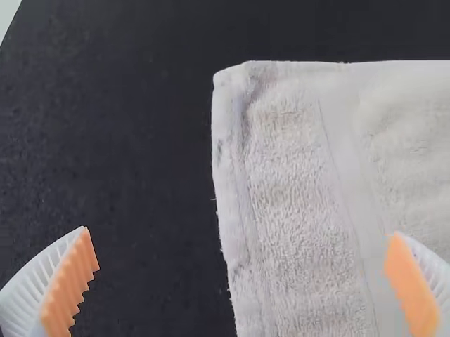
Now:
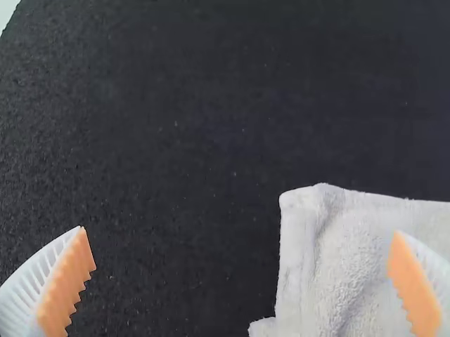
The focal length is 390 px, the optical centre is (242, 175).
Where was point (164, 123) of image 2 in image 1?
[137, 237]
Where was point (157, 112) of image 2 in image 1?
[129, 223]
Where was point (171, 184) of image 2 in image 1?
[152, 310]
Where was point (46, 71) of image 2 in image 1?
[14, 178]
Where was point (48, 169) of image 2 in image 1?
hidden
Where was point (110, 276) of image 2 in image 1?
out of view
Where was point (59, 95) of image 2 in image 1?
[29, 208]
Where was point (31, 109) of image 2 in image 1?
[7, 226]
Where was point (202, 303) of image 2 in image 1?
out of view
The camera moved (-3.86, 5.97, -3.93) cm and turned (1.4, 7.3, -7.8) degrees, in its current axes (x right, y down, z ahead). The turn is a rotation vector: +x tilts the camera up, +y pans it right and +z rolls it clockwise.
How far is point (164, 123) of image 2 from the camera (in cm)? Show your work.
Match in image 1: (137, 237)
Lens distortion: too large to triangulate
Estimated depth ≈ 23.0 cm
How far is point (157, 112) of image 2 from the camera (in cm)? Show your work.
Match in image 1: (129, 223)
Lens distortion: too large to triangulate
Estimated depth ≈ 23.3 cm
